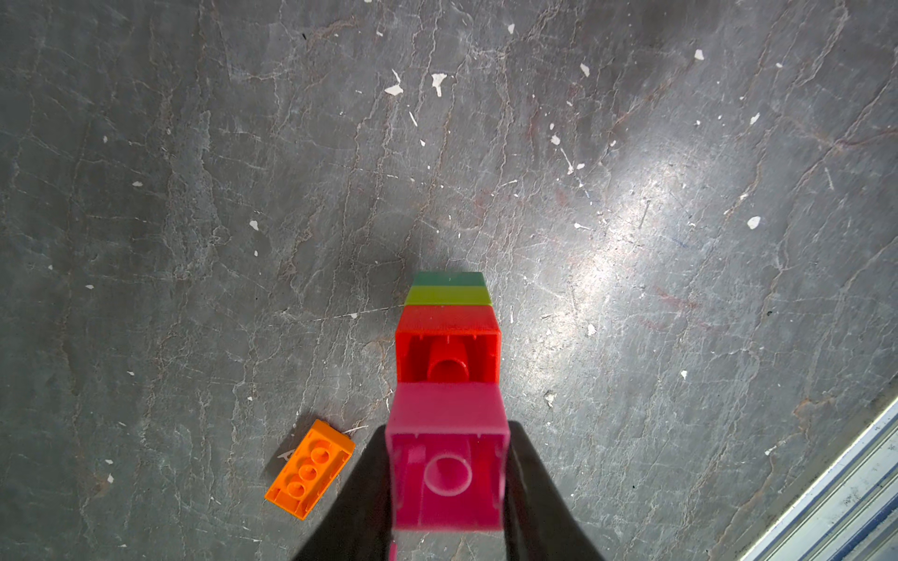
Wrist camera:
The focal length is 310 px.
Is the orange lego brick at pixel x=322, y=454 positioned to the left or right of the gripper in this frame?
Left.

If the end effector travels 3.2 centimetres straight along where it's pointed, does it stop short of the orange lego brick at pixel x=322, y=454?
Yes.

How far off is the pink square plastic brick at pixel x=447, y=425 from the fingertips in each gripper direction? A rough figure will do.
0 centimetres left / 2 centimetres up / 1 centimetre back.

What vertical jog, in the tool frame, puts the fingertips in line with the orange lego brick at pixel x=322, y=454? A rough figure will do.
11 centimetres down.

